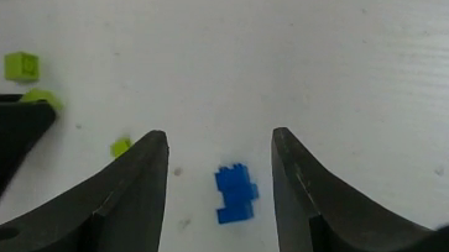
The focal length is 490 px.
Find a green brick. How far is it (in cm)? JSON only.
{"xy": [20, 66], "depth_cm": 29.2}
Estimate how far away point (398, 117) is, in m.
0.226
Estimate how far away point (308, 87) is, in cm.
24.3
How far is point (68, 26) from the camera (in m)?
0.302
